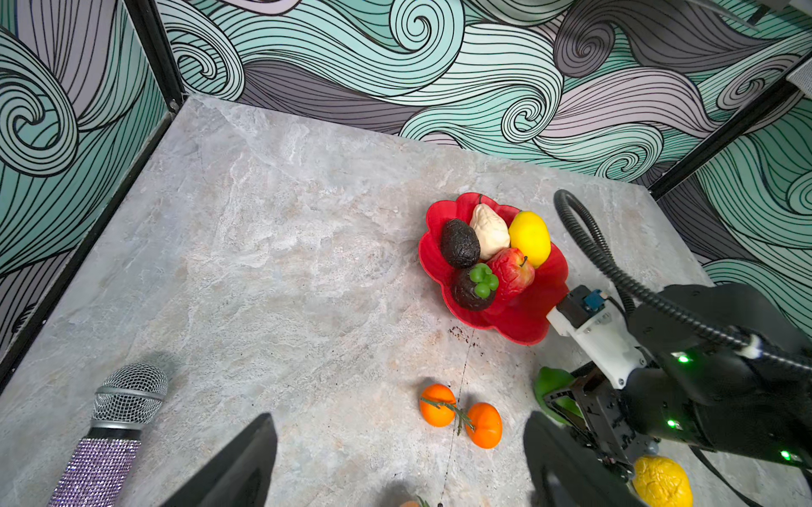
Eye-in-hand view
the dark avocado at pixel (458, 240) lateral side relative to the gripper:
Right.
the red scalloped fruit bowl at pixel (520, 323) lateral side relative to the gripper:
Right.
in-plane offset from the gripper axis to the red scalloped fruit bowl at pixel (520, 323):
Right by 17.9 centimeters / down by 17.3 centimeters.
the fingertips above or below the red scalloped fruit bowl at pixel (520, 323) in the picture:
Below.
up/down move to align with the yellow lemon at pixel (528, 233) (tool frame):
Down by 7.4 centimeters.
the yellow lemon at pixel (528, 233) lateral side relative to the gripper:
Right.
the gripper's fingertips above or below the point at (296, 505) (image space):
Above.
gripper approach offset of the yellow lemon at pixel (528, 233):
34.7 centimeters.
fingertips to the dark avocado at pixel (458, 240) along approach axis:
33.7 centimeters.
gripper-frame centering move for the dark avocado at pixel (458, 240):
Right by 9.3 centimeters / down by 8.0 centimeters.
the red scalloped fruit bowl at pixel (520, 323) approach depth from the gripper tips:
26.8 centimeters.
